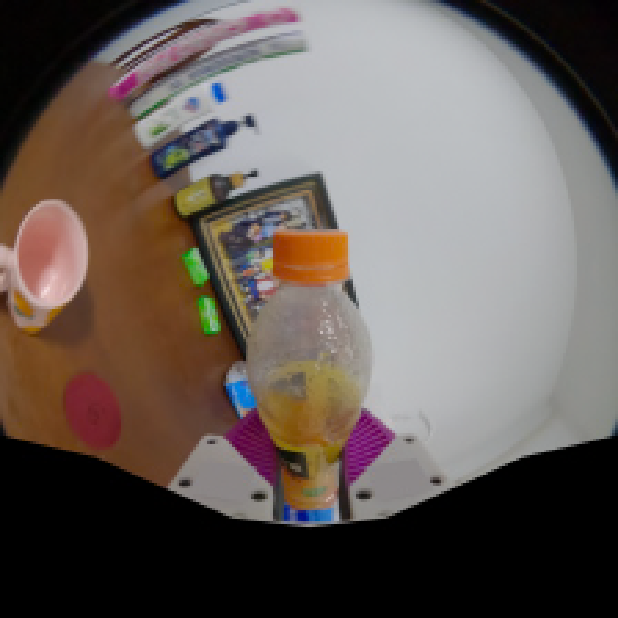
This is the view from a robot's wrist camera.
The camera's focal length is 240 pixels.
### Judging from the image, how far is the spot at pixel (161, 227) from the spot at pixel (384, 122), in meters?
0.669 m

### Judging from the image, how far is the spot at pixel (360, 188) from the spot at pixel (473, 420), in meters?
1.260 m

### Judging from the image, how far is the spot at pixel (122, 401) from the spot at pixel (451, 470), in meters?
1.875 m

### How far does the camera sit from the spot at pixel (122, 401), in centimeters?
21.6 cm

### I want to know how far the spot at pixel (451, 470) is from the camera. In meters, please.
1.171 m

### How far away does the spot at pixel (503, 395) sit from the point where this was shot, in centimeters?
92.9 cm

